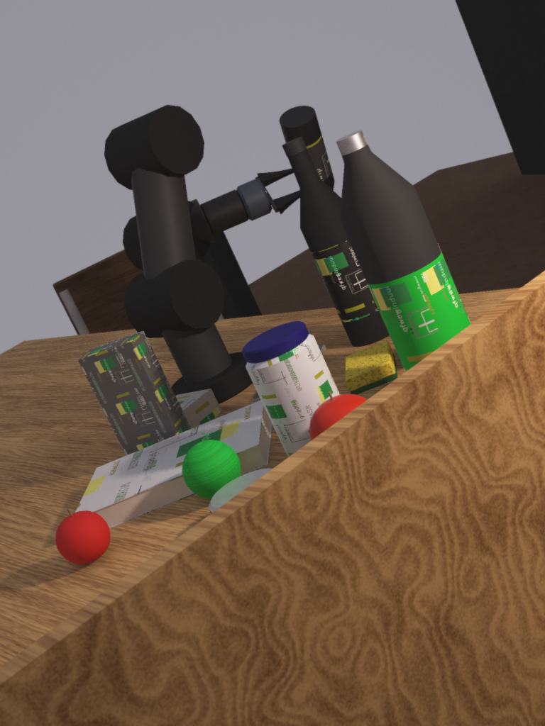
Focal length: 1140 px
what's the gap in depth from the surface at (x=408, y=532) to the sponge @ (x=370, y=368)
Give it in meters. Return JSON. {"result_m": 0.65}
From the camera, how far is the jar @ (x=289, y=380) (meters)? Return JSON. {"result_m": 1.25}
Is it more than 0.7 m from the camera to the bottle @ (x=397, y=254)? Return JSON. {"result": true}
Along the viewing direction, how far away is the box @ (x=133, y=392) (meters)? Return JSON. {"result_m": 1.50}
